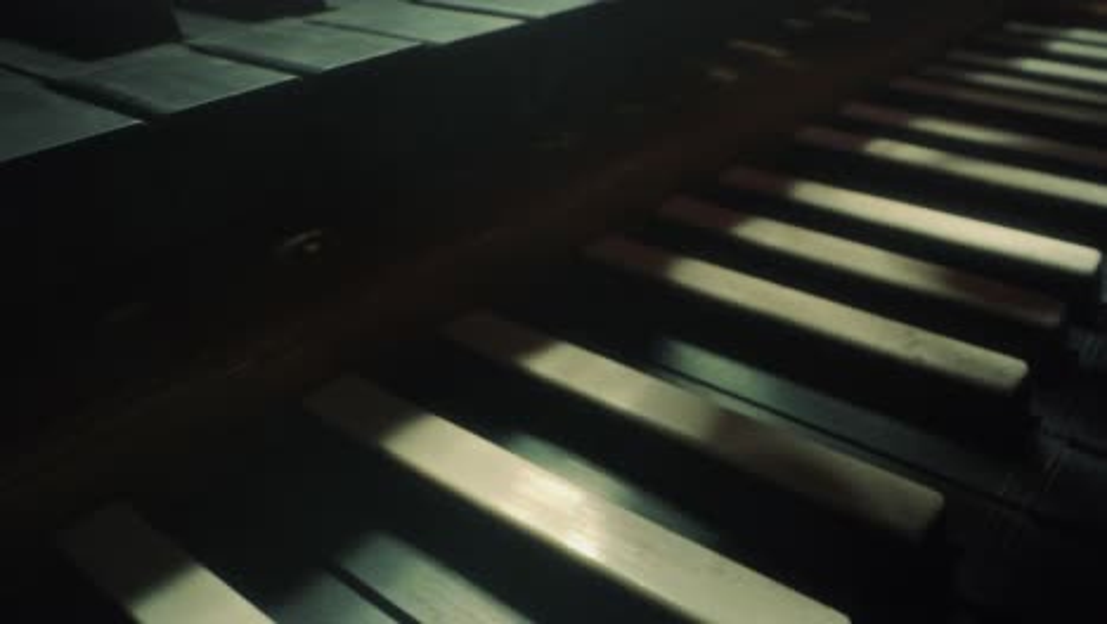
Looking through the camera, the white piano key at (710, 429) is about 196 millimetres away.
